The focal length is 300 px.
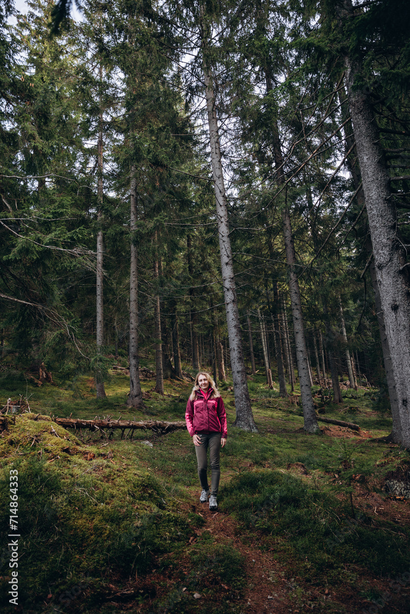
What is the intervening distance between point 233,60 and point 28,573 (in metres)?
14.5

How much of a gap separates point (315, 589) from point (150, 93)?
15.4 metres

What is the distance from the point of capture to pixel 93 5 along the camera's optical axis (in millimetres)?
12055

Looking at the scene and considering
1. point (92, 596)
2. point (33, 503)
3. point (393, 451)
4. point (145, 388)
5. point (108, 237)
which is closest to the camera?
point (92, 596)

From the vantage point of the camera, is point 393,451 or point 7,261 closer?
point 393,451

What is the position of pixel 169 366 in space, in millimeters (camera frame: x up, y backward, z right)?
(-4976, -25000, -2909)

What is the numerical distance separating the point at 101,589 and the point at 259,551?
76.7 inches

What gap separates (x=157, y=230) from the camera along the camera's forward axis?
48.4ft

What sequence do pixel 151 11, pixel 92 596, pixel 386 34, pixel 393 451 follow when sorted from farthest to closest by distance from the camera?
pixel 151 11 → pixel 393 451 → pixel 386 34 → pixel 92 596

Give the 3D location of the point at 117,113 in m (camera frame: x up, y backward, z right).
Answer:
(10.59, -16.50, -4.82)

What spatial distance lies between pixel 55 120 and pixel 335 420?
1744cm

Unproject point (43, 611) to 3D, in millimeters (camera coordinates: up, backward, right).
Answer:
(-2613, -2578, -1379)

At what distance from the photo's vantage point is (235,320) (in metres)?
11.3

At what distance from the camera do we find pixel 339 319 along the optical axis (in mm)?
21125

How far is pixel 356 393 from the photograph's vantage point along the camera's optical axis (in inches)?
1046

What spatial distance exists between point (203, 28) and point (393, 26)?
10.1 metres

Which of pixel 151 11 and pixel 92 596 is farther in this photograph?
pixel 151 11

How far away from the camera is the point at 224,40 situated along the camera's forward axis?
38.5 feet

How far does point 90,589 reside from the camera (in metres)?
2.84

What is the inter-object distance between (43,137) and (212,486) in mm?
10500

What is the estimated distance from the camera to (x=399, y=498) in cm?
501

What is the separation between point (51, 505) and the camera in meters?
3.43

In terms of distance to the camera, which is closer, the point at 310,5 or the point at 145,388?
the point at 310,5
